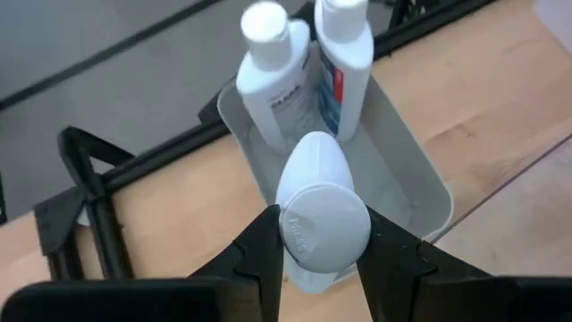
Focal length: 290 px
- Find how much deeper the grey bin at 420,187 is than the small white bottle at 318,219 in this image. Roughly is fine.
- 173 mm
- Would the point at 199,143 be more than 160 mm from the camera in this shot?
- Yes
- Estimate how far from the lens the point at 555,21 is. Roughly is fine.
- 317 mm
